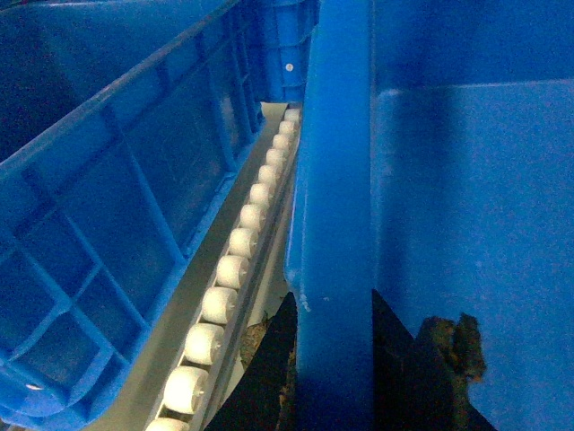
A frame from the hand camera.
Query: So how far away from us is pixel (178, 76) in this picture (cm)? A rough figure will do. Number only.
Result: 29
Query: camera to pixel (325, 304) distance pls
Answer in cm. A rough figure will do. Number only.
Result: 7
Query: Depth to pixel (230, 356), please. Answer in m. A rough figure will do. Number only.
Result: 0.29
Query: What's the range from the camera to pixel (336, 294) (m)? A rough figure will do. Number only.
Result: 0.07
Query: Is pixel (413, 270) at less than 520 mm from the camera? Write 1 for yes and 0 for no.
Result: 1
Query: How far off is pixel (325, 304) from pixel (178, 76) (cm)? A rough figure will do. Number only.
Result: 28
